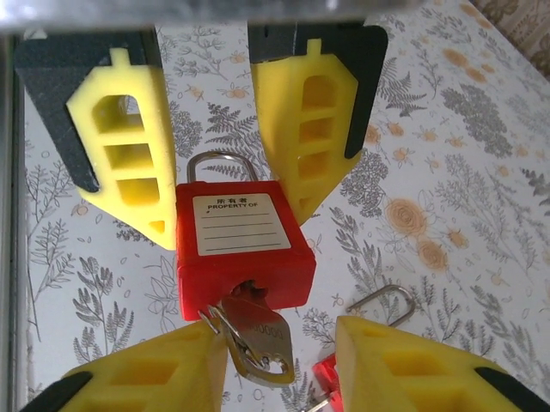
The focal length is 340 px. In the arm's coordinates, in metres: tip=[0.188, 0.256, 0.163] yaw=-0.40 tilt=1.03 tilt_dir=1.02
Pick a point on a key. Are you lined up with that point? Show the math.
Key: at (257, 339)
Where the gripper would land, going straight down: (281, 333)
Error right in the image ≈ -0.009 m
Error up in the image ≈ -0.005 m
Image right, in the arm's axes = (cos(yaw), sin(yaw)) = (cos(-0.40), sin(-0.40)) = (0.921, -0.389)
Image up, in the arm's axes = (-sin(yaw), cos(yaw)) = (0.389, 0.921)
Move = error right × image right + error up × image up = -0.009 × (0.921, -0.389) + (-0.005) × (0.389, 0.921) = (-0.010, -0.001) m
New position = tip + move = (0.188, 0.256) + (-0.010, -0.001) = (0.178, 0.255) m
Length of the move = √((-0.010)² + (-0.001)²) = 0.010 m
Lined up (within 0.02 m)? 0.010 < 0.02, so yes
